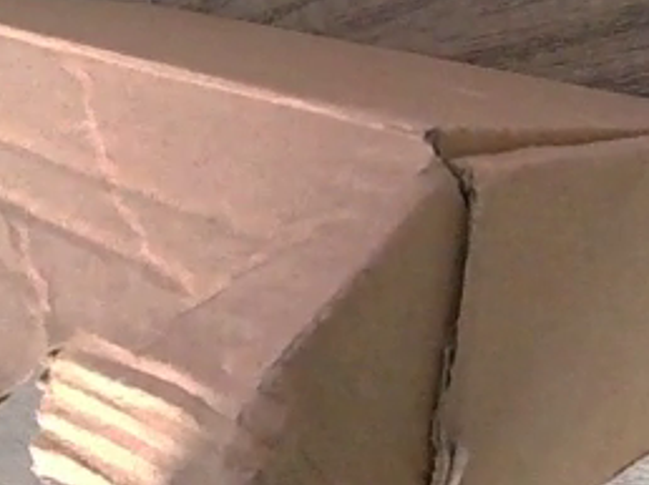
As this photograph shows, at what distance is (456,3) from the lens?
0.659 ft

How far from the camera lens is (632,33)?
17.4 centimetres

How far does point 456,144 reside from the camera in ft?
0.33

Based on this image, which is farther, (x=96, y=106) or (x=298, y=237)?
(x=96, y=106)

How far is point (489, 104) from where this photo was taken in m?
0.13

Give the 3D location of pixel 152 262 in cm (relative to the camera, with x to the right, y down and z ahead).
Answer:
(-1.9, 0.2, 10.9)

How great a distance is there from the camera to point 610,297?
0.406 feet

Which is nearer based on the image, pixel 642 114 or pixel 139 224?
pixel 139 224

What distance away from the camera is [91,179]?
0.411 feet

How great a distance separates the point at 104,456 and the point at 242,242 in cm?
2.6

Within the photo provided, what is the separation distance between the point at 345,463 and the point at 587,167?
43 millimetres

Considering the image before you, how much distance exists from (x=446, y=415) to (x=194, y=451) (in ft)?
0.10

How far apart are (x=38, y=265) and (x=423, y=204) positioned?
5.1 cm

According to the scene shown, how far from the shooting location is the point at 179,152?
119 mm

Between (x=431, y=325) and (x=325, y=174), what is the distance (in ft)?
0.06

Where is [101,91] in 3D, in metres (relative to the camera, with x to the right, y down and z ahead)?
(-0.030, -0.021, 0.137)

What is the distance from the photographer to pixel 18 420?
0.41m

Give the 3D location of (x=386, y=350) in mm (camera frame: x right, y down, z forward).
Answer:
(6, 11, 97)

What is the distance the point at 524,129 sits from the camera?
0.11m

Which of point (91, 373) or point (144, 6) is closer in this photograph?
point (91, 373)

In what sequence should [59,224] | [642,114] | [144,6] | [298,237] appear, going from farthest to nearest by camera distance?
[144,6] → [642,114] → [59,224] → [298,237]

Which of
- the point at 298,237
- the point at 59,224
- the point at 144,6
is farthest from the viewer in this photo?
the point at 144,6
